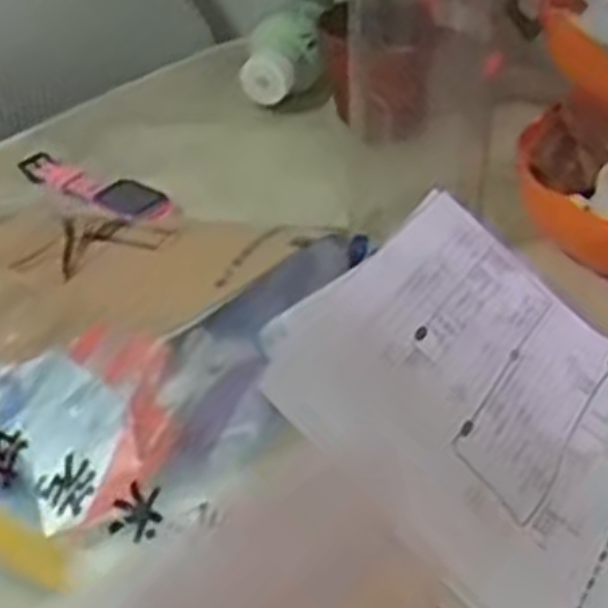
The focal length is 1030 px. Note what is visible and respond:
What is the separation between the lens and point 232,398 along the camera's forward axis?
0.405 meters

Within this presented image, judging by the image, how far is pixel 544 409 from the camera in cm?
49.0

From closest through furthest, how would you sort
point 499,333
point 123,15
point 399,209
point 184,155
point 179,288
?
point 179,288
point 499,333
point 399,209
point 184,155
point 123,15

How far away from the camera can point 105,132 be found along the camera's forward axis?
2.662 feet

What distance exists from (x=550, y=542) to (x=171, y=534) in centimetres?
16.9

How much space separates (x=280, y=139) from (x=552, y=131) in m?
0.194

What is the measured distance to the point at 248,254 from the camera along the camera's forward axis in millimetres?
455

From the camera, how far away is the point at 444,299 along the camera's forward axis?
0.487 m

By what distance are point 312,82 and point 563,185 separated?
0.238 metres

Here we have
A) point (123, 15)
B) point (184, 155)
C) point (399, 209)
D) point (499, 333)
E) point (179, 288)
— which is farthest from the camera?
point (123, 15)

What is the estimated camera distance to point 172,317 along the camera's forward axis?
43.8 cm

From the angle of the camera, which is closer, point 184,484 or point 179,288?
point 184,484

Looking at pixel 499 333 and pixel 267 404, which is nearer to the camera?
pixel 267 404

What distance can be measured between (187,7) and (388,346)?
68.0 centimetres

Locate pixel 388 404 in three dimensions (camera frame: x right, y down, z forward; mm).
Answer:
(36, 42, 432)

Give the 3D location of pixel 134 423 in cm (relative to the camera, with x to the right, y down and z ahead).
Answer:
(-6.8, 4.8, 41.4)

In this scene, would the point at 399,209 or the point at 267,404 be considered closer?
the point at 267,404

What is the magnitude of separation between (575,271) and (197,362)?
31.5cm

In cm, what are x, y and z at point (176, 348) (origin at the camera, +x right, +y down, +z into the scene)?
(-5.4, 1.9, 43.0)

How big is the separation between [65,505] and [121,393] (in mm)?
50

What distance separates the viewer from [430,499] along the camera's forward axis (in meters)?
0.424

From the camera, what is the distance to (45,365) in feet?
1.450

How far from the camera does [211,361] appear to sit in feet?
1.396
